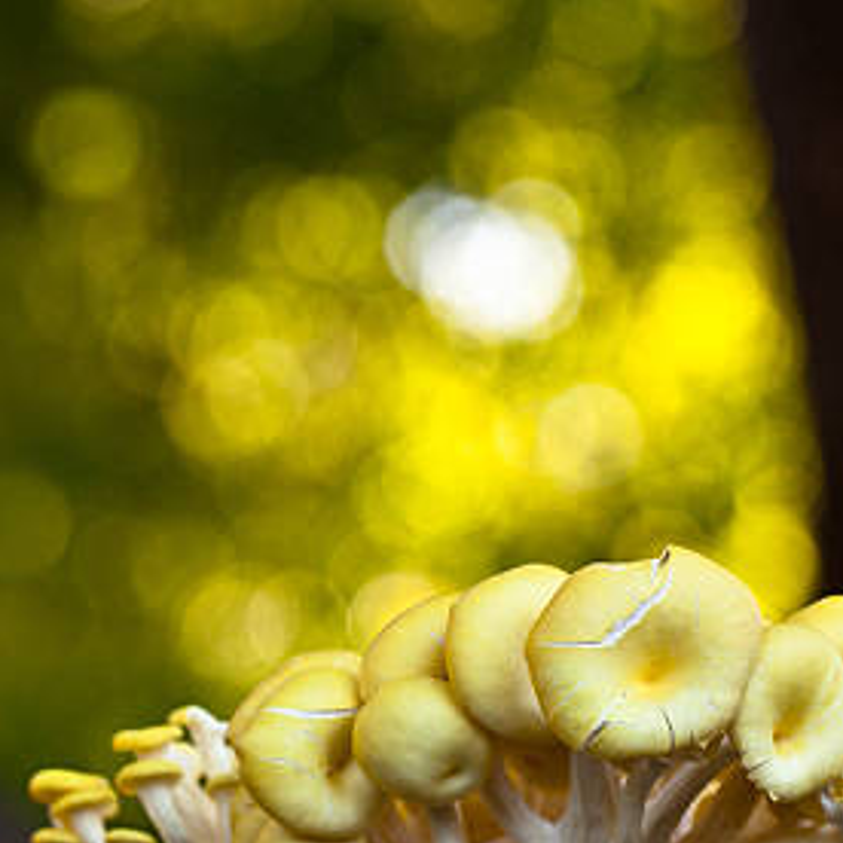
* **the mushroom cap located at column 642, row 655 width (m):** 0.038
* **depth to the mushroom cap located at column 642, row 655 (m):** 0.568
